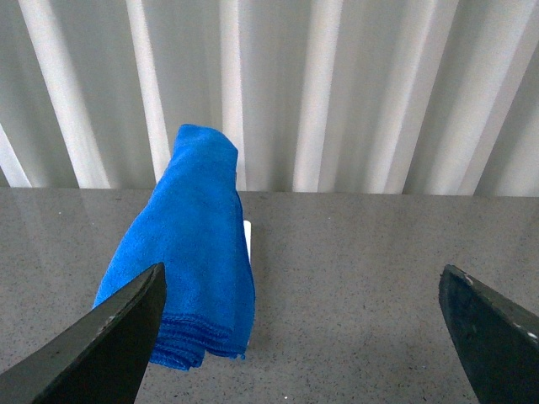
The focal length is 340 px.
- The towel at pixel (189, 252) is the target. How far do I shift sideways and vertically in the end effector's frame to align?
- 7.3 cm left / 9.9 cm down
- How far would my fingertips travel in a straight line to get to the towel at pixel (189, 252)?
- 18.6 cm
